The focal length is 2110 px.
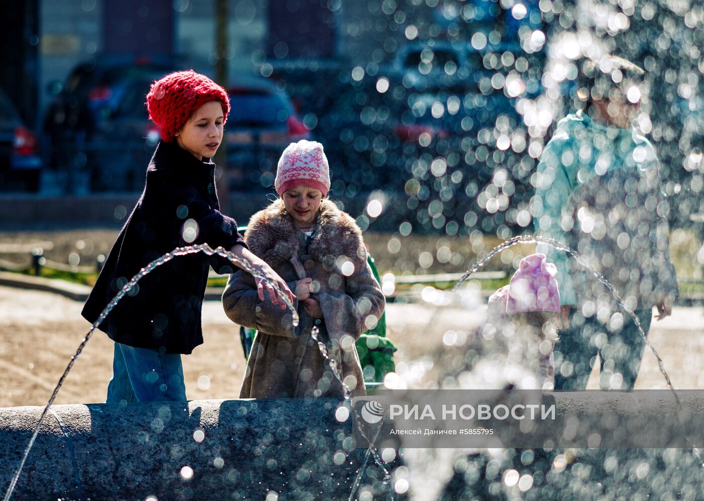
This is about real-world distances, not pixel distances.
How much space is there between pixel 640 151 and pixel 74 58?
113 ft

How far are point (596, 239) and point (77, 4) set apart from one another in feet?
113

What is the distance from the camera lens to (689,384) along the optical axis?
37.1ft

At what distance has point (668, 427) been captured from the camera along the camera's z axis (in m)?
7.21

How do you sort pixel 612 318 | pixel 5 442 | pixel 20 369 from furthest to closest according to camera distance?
pixel 20 369, pixel 612 318, pixel 5 442

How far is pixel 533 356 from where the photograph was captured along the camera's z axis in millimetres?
7695

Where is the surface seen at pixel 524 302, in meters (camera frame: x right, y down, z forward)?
(0.61, 0.18, 7.41)

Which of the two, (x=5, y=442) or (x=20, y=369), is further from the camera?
(x=20, y=369)

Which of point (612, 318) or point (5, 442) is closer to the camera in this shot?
point (5, 442)

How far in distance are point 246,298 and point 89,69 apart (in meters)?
24.9

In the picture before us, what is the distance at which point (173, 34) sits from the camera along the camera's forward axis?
43156 mm

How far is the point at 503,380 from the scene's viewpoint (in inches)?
340

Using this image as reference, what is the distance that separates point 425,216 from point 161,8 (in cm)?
1931

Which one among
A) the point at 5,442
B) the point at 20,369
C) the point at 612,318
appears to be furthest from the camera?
the point at 20,369

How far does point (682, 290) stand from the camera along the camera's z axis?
17.2 metres

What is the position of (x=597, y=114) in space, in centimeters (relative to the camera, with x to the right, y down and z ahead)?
(97, -54, 834)

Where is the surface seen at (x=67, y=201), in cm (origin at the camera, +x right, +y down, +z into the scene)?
(-332, -58, 2464)

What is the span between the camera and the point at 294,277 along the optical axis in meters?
7.46

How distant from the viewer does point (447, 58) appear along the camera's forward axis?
33562 millimetres

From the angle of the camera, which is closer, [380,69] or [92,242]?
[92,242]

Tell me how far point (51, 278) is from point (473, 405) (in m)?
11.0

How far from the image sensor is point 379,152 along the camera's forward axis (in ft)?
95.8

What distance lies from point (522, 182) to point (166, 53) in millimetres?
17583
